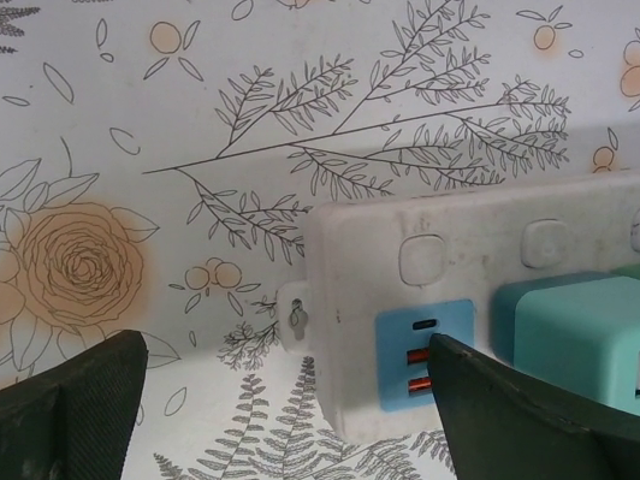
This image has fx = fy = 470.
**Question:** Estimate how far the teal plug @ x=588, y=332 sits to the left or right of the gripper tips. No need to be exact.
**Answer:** Close to 3 in to the right.

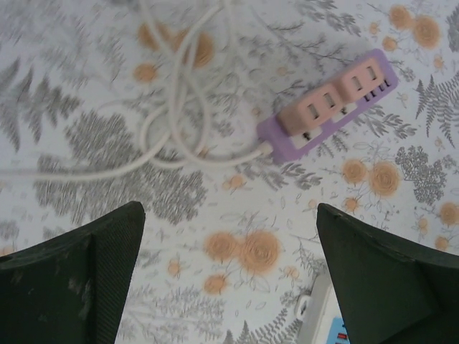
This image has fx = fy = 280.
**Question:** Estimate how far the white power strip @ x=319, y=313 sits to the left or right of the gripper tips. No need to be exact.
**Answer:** Close to 4 in to the right.

